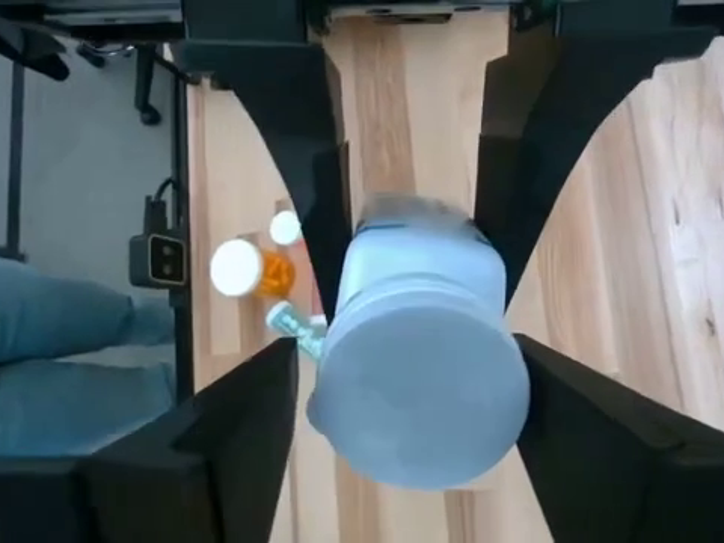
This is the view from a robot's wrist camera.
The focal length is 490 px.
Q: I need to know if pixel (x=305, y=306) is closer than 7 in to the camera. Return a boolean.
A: false
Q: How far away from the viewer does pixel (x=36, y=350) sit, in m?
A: roughly 0.688 m
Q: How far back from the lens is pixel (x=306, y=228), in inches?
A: roughly 4.4 in
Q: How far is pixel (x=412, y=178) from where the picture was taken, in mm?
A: roughly 407 mm
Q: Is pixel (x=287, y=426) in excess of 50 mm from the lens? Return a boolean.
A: true
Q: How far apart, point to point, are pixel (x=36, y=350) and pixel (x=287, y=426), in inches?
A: roughly 29.7 in
